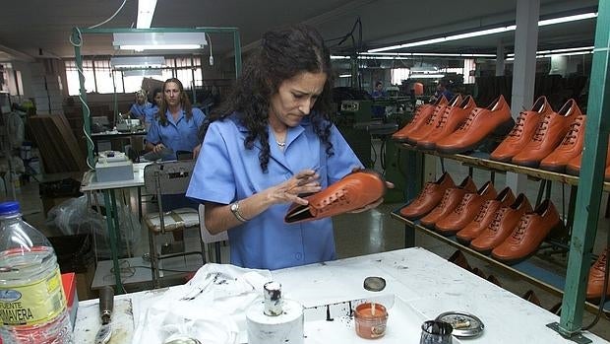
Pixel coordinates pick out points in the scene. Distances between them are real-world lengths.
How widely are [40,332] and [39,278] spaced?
11 cm

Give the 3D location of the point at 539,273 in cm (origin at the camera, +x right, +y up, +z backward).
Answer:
(104, -45, -198)

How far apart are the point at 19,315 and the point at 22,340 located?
6cm

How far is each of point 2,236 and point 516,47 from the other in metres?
4.31

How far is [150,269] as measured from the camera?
3.45 metres

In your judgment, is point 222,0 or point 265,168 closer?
point 265,168

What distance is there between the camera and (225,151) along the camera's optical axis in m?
1.34

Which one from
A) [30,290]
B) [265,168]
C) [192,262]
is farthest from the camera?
[192,262]

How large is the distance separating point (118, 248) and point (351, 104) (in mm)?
3943

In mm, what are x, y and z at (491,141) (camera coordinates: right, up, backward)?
(946, 155, -2266)

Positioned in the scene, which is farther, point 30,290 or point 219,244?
point 219,244

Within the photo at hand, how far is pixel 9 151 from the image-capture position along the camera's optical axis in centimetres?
679

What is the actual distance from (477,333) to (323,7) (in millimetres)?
7270

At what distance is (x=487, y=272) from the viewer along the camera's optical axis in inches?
134

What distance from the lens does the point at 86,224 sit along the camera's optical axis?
3.92 m

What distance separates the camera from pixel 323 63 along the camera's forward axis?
4.34 feet

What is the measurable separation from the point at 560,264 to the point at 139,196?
4.39 m

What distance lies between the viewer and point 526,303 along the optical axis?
119 cm

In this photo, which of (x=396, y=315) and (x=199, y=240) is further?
(x=199, y=240)

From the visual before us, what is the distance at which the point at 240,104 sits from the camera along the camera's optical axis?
4.62 ft

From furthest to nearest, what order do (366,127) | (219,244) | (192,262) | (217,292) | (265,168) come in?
(366,127) > (192,262) > (219,244) > (265,168) > (217,292)

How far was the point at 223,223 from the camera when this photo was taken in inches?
51.9

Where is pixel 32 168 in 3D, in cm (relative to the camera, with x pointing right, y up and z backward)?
(-476, 7, -781)
